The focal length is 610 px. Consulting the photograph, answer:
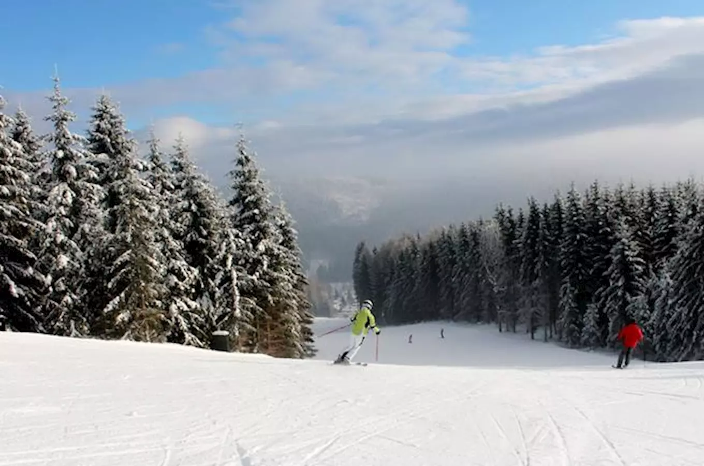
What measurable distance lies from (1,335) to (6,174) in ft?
26.1

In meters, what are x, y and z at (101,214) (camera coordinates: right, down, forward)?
(-10.19, -0.77, 24.78)

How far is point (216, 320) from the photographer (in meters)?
30.3

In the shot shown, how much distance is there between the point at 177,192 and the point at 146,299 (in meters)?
7.18

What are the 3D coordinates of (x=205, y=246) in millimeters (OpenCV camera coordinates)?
(-7400, 692, 30750)

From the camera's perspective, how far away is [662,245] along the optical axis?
4566cm

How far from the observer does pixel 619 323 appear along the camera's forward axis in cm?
4625

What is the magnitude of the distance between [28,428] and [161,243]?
61.3ft

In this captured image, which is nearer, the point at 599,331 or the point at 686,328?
the point at 686,328

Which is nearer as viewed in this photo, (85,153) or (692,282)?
(85,153)

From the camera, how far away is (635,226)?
47.3 meters

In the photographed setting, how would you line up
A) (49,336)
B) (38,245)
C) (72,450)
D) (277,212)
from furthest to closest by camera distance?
(277,212)
(38,245)
(49,336)
(72,450)

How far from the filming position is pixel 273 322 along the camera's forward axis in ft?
106

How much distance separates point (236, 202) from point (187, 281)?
562 cm

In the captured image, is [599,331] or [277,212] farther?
[599,331]

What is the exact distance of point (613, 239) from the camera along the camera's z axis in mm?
48594

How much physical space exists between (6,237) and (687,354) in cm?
3546

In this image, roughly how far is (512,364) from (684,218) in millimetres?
15519

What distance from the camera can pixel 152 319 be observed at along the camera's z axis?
25203 mm

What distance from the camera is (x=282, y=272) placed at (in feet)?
107

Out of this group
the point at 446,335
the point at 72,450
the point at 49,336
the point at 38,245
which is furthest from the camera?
the point at 446,335

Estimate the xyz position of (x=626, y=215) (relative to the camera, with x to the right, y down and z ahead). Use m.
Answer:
(21.90, -1.39, 48.72)

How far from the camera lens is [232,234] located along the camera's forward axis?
29.2 meters
